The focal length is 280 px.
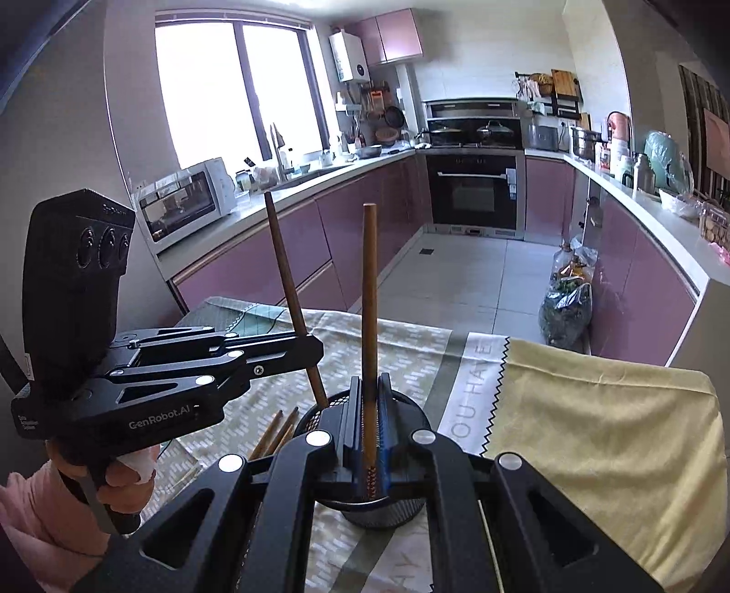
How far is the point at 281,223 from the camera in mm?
1007

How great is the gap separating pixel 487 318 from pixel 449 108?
2015 mm

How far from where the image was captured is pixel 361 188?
1.48m

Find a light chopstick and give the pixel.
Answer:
(370, 319)

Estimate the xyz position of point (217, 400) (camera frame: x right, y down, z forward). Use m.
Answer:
(-0.057, 0.032, 0.093)

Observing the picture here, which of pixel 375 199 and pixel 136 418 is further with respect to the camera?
pixel 375 199

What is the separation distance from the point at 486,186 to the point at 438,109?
3.116ft

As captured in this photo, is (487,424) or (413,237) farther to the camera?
(413,237)

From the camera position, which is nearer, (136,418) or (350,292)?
(136,418)

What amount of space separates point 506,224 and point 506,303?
95.9 cm

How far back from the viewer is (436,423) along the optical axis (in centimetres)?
25.8

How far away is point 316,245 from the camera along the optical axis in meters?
1.22

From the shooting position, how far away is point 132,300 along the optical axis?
1.625 feet

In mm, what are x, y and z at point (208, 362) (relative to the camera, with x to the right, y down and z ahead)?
(-68, 20, 105)

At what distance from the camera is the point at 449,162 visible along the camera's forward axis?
1.95m

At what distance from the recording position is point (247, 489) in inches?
2.41

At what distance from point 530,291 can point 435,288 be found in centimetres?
62.0

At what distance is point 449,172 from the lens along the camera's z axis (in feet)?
6.58
